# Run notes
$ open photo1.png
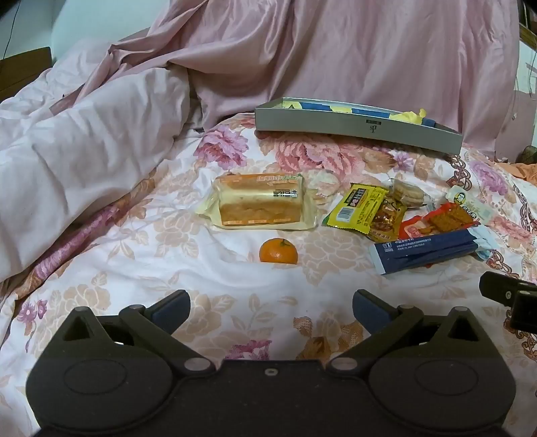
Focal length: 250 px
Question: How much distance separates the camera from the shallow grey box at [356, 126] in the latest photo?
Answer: 36.0 cm.

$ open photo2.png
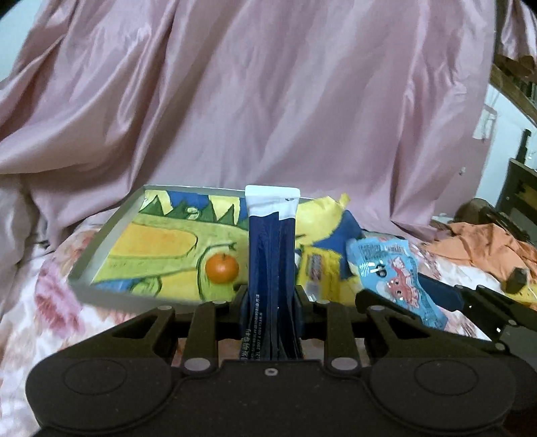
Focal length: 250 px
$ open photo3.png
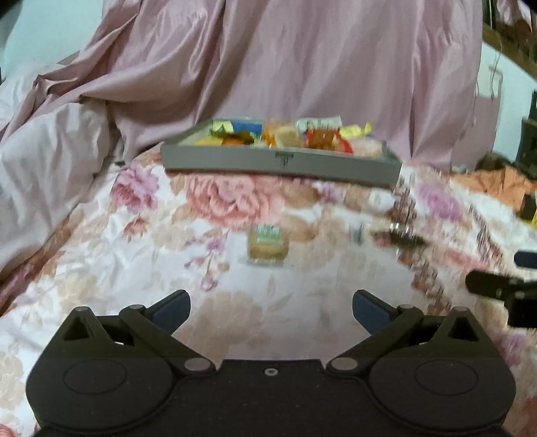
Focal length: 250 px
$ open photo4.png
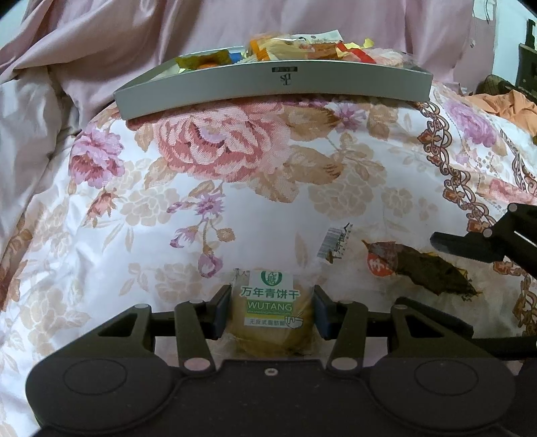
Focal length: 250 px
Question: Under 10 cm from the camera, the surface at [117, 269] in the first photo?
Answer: No.

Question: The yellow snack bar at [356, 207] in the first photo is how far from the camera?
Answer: 32.3 cm.

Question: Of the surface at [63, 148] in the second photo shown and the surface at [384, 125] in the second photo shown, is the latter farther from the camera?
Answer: Yes.

